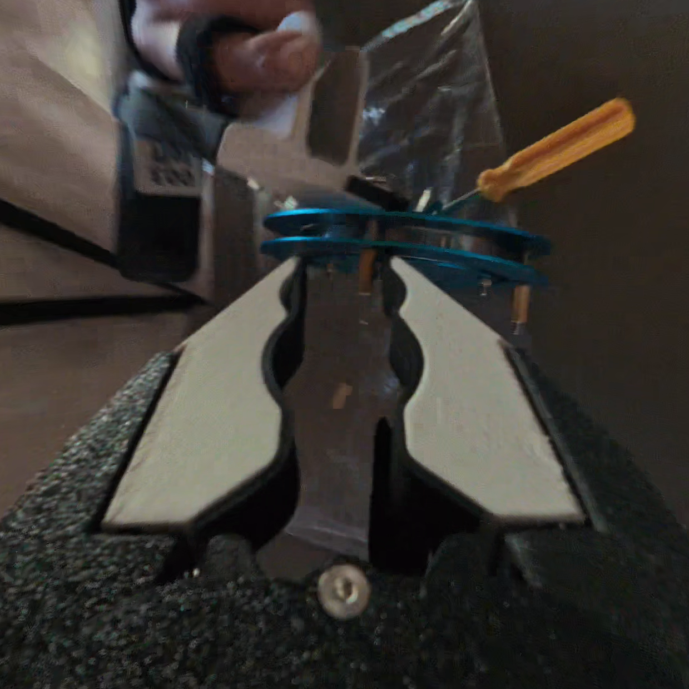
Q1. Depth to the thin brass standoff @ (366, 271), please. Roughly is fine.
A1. About 14 cm.

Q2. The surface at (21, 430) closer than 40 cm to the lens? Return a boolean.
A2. True

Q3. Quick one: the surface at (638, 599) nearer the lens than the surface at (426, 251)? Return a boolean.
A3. True

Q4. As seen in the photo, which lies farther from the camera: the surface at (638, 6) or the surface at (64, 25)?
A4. The surface at (64, 25).

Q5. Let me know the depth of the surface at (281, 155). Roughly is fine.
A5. About 14 cm.

